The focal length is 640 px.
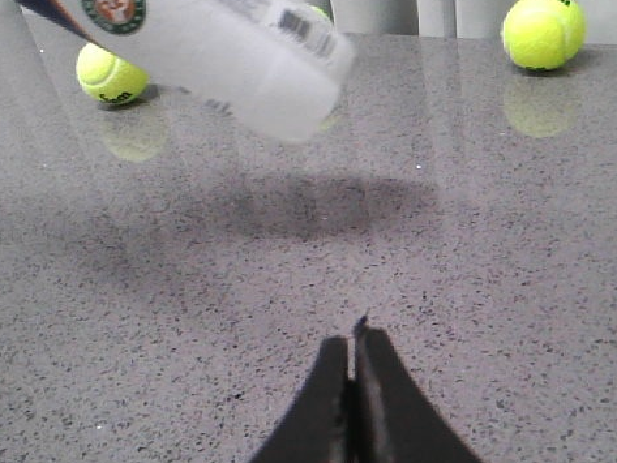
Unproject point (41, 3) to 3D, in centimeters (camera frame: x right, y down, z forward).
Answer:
(-12.1, -10.4, 29.7)

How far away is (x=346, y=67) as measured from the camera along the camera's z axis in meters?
0.33

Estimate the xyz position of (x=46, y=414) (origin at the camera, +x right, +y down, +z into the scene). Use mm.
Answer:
(-125, 87, 321)

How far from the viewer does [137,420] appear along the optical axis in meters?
0.30

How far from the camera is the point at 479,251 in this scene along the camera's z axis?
0.36 metres

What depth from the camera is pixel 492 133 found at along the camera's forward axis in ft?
1.56

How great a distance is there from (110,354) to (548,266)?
0.775ft

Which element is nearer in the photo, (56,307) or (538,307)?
(538,307)

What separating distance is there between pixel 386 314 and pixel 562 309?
0.284 ft

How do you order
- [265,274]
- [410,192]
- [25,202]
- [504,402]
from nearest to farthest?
[504,402], [265,274], [410,192], [25,202]

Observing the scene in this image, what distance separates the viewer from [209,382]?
31.7 cm

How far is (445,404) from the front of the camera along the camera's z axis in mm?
278

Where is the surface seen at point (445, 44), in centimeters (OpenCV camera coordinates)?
(14.3, -19.5, 66.1)

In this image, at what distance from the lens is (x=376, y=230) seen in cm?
39.8

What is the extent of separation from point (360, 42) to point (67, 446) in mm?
543

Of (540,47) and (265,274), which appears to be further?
(540,47)

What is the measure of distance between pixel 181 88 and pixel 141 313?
13.3 cm

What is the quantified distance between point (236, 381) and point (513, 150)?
0.26 metres

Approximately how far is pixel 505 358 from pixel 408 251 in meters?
0.10

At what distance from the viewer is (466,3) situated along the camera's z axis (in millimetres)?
636

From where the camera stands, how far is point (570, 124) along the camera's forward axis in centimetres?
46.7

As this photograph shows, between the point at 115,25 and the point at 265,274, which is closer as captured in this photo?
the point at 115,25

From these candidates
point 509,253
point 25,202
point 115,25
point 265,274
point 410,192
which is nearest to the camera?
point 115,25
